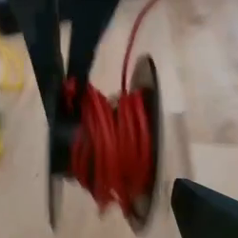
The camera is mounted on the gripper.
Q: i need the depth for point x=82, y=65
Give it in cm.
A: 12.8 cm
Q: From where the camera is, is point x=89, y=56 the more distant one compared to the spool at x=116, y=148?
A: Yes
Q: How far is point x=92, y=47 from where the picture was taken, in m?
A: 0.127 m
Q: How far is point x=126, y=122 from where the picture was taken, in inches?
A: 4.3 in
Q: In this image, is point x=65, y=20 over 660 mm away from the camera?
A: No
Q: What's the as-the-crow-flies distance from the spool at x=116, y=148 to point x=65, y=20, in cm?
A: 31.4 cm
